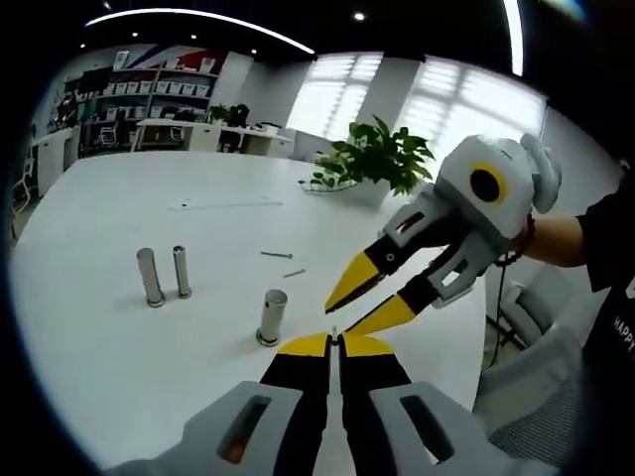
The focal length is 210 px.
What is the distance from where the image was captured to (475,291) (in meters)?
0.482

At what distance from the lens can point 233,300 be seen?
0.222m

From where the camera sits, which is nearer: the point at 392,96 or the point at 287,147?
the point at 392,96

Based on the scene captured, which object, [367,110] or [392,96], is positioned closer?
[392,96]

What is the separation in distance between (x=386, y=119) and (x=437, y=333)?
277.6 cm

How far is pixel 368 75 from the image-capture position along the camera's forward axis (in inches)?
100.09

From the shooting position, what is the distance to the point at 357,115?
2649 mm

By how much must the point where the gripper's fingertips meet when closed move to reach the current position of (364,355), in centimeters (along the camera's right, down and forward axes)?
(1.1, -0.8, -3.4)

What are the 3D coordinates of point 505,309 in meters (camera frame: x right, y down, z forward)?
(1.424, 0.562, 1.198)

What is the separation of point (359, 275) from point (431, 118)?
2694 millimetres

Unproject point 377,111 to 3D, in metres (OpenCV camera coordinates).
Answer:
(0.642, -1.767, 2.433)

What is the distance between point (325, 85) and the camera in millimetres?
3137

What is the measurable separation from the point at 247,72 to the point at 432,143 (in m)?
4.717

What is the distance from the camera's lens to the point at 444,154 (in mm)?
2016

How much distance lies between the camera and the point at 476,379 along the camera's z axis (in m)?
0.209

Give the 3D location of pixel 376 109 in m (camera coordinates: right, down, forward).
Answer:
(0.632, -1.804, 2.436)

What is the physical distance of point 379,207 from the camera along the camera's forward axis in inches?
34.46

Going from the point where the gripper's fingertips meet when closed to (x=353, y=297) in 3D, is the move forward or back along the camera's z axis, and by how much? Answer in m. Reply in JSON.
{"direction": "forward", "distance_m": 0.030}

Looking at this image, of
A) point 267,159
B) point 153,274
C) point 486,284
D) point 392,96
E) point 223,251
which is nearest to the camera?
point 153,274

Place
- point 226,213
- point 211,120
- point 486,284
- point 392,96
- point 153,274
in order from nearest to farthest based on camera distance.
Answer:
1. point 153,274
2. point 226,213
3. point 486,284
4. point 392,96
5. point 211,120

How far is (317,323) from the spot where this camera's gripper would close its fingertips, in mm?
133

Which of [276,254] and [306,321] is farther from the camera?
[276,254]

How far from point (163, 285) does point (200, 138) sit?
277.5cm

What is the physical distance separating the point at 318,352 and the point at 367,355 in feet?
0.071

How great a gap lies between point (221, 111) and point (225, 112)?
70 mm

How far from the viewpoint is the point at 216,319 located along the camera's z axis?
0.622 feet

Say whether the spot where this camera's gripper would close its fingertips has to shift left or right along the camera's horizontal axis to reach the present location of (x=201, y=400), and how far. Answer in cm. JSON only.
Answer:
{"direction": "left", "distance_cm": 11.0}
